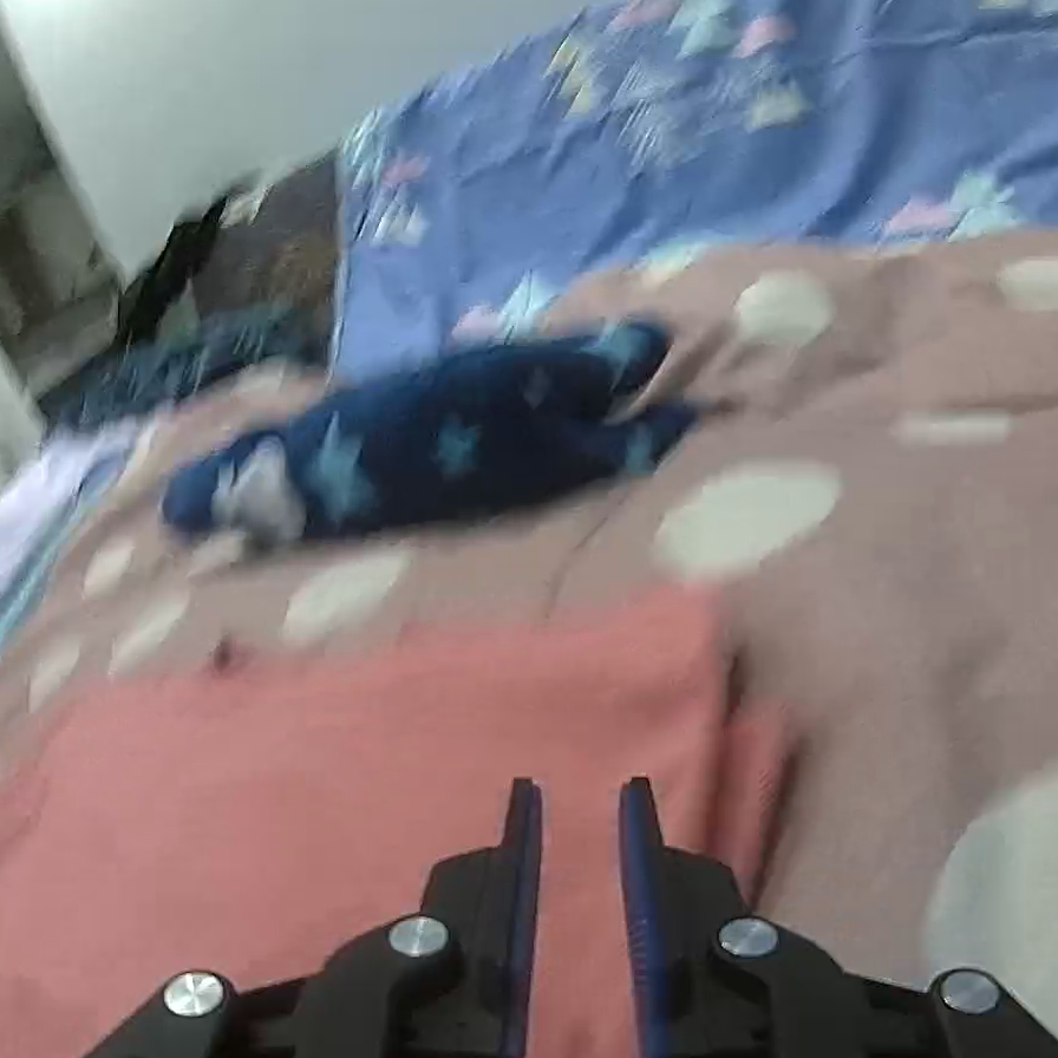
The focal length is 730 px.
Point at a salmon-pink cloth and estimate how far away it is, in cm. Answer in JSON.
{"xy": [239, 820], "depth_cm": 23.9}
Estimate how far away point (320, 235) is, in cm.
107.6
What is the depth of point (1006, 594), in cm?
18.5
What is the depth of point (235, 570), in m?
0.476
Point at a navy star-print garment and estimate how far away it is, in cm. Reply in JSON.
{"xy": [488, 430], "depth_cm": 34.1}
